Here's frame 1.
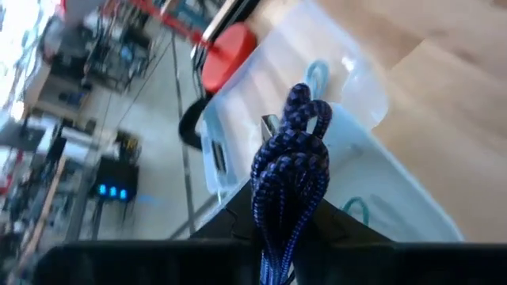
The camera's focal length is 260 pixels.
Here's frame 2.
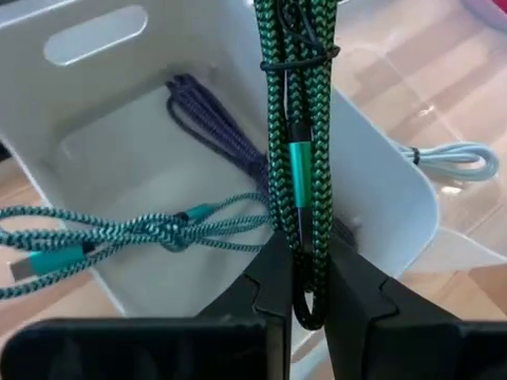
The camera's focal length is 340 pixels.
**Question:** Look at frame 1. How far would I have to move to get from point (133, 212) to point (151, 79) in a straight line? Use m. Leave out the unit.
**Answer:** 2.65

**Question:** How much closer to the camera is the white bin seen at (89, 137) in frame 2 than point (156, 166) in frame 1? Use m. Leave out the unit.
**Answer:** 3.07

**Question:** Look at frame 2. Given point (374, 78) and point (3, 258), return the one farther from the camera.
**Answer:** point (374, 78)

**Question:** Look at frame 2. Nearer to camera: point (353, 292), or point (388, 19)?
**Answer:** point (353, 292)

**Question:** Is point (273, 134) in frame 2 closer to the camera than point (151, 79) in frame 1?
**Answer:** yes

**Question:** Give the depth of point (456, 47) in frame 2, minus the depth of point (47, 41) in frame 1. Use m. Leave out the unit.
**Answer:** -3.87

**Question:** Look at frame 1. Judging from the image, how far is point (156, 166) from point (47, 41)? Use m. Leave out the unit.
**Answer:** 3.07

